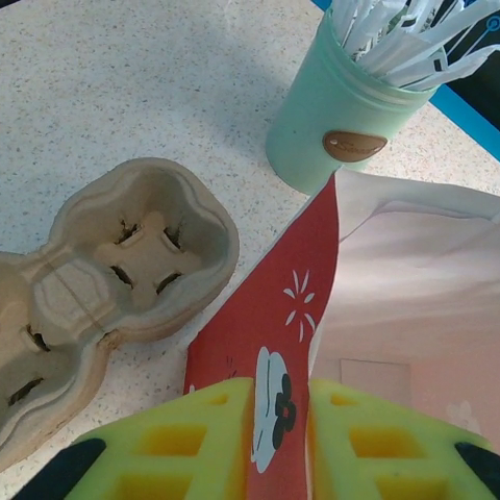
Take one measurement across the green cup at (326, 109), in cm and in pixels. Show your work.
Physical size ≈ 9.4 cm
Edge pixels: (293, 84), (379, 150)
Size in pixels = √((379 - 293)² + (150 - 84)²) = 108 px
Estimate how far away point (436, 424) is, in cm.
6.9
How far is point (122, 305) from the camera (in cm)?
24.5
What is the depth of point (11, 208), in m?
0.327
